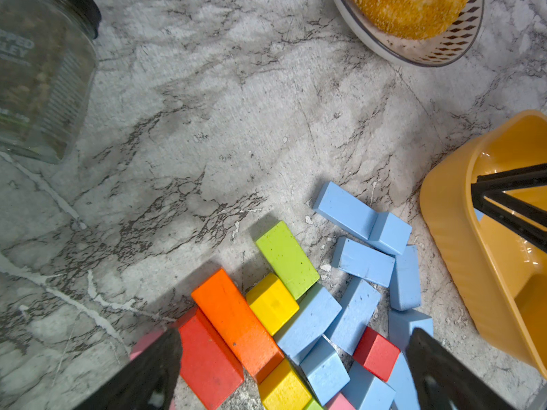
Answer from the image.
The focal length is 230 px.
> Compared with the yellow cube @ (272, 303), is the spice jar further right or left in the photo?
left
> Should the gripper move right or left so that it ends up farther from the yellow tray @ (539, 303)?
left
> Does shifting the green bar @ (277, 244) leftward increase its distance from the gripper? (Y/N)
Y
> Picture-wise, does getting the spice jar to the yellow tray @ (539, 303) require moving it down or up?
down
